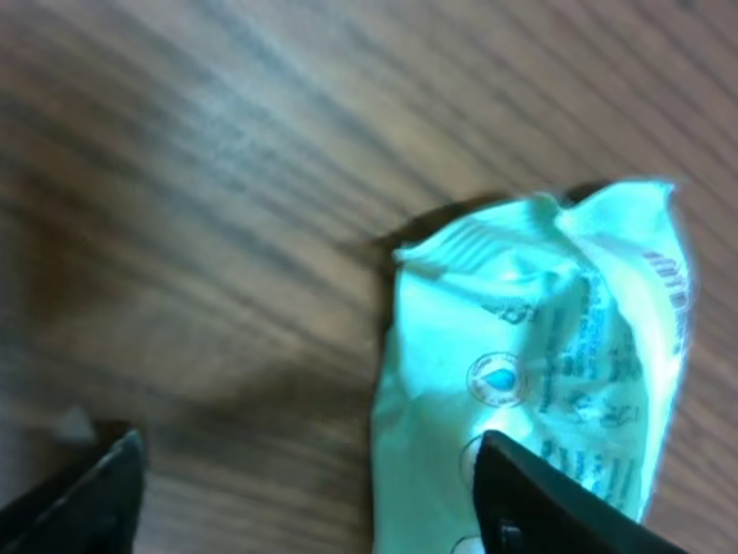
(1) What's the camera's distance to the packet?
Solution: 4.3 inches.
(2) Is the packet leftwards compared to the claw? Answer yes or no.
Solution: No.
